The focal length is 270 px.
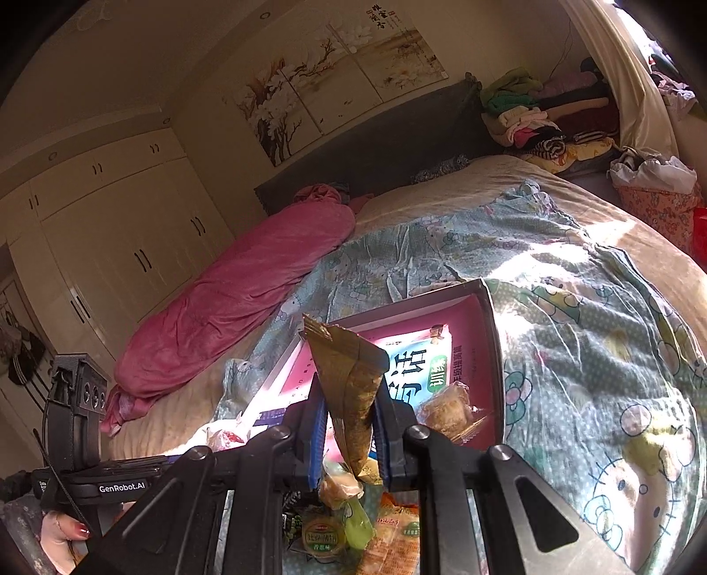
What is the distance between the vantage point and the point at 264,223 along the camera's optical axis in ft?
3.219

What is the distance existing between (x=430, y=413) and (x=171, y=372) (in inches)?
28.60

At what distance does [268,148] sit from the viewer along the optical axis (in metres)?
2.223

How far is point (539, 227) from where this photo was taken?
0.402 m

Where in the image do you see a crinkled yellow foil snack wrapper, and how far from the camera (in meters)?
(349,380), 0.103 meters

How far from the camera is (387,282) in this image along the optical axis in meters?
0.508

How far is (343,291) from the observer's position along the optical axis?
0.578 metres

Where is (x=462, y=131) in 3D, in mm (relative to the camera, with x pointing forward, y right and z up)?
(1482, 785, 1249)

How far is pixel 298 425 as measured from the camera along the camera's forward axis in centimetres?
8.5

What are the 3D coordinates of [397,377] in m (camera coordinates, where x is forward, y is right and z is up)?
(0.287, 0.051, -0.074)

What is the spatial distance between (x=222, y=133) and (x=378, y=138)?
5.737ft

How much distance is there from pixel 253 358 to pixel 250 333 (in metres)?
0.230

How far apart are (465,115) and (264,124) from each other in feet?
5.943

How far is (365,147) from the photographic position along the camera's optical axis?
1.844 m

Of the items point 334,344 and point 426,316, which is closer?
point 334,344

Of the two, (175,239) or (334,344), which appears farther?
(175,239)

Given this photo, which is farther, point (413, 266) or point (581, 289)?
point (413, 266)

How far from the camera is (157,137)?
2086mm
